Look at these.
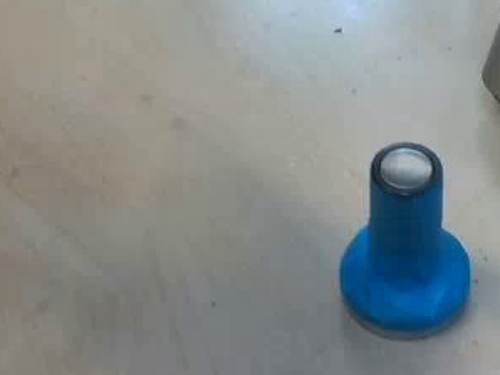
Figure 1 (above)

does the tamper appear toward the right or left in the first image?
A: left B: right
B
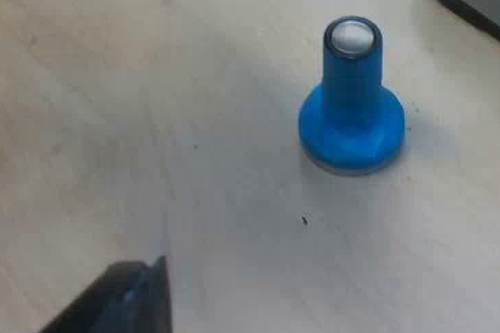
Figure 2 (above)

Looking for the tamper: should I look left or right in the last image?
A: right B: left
A
